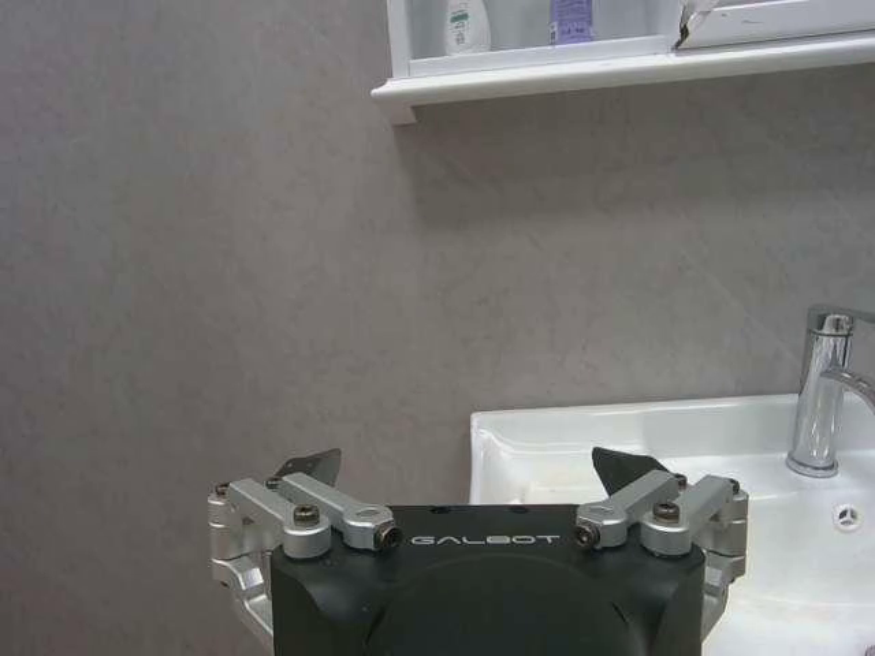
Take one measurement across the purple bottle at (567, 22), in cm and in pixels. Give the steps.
Actual size ≈ 4.1 cm
Edges: (551, 22), (592, 22)
Size in the image = 592 - 551 = 41 px
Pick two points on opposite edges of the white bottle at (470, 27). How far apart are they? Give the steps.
Actual size ≈ 4.6 cm
Edges: (445, 27), (490, 27)
Size in the image = 490 - 445 = 45 px
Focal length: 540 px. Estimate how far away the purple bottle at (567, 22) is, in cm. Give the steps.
Depth = focal length * actual size / size in the image = 540 * 4.1 / 41 = 54.0 cm
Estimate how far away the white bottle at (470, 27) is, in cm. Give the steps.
Depth = focal length * actual size / size in the image = 540 * 4.6 / 45 = 55.2 cm
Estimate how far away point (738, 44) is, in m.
0.500
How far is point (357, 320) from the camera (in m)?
0.694
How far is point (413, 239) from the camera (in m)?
0.668
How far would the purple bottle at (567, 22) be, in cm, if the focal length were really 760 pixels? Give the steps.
Depth = focal length * actual size / size in the image = 760 * 4.1 / 41 = 76.0 cm
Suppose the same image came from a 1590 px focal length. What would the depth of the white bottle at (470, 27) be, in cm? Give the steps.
Depth = focal length * actual size / size in the image = 1590 * 4.6 / 45 = 162.5 cm
